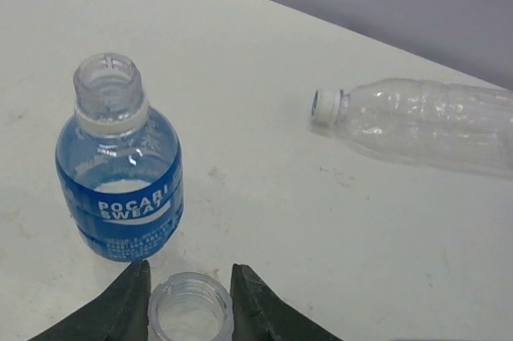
- Compared to 30 mm, is the bottle @ (117,148) wider?
- Yes
- So which is further, the bottle @ (117,148) or the white cap @ (329,95)?
- The white cap
- Work out how far the bottle @ (117,148) is from the white cap @ (329,95). Answer in millimeters.
- 279 mm
